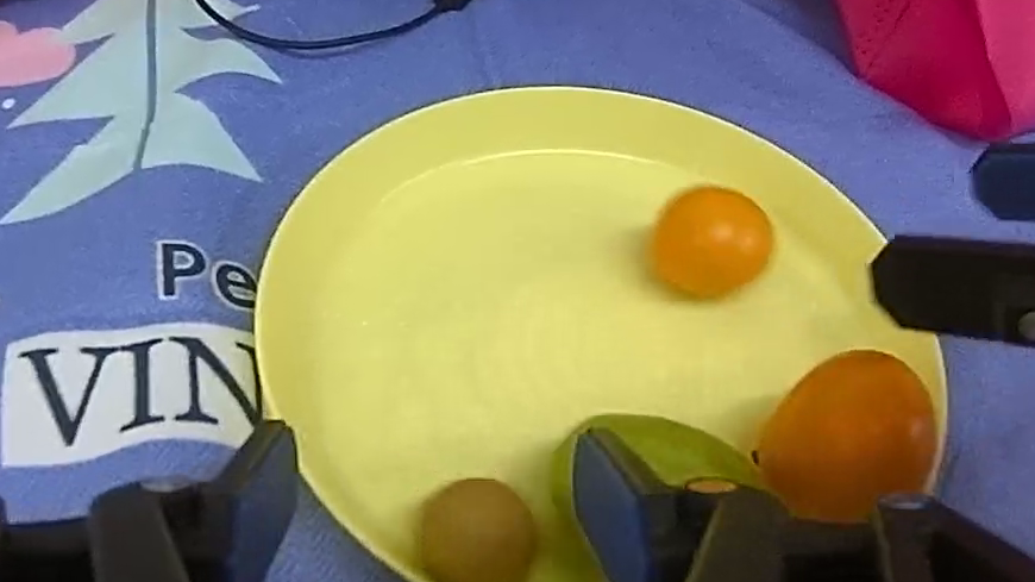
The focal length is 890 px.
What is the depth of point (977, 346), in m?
0.23
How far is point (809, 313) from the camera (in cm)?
24.1
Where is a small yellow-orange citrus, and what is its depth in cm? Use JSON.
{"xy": [713, 239], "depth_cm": 23.2}
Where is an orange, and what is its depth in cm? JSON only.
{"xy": [850, 433], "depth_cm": 17.2}
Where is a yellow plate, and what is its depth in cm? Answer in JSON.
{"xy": [472, 207], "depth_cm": 26.4}
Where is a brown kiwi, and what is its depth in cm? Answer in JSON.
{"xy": [478, 537], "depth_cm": 16.9}
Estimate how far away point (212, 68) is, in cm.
30.1
